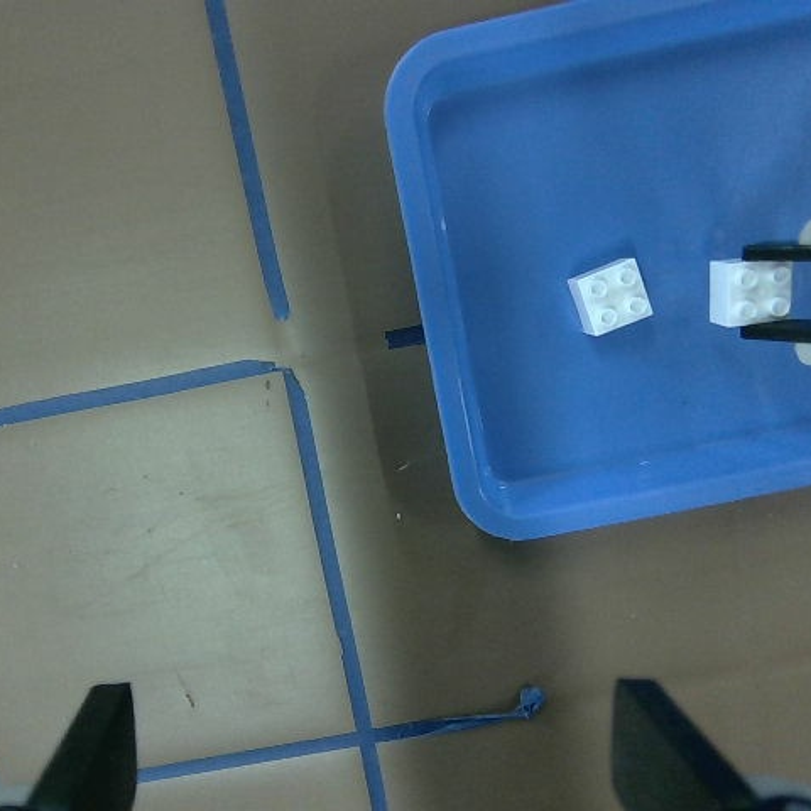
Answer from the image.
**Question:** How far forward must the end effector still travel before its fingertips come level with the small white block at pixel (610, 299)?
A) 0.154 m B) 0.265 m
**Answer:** B

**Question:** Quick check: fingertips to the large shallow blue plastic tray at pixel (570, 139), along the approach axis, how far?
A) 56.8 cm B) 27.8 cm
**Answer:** B

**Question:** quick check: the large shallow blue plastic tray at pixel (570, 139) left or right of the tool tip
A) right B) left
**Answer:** A

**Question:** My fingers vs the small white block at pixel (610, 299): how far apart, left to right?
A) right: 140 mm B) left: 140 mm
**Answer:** A

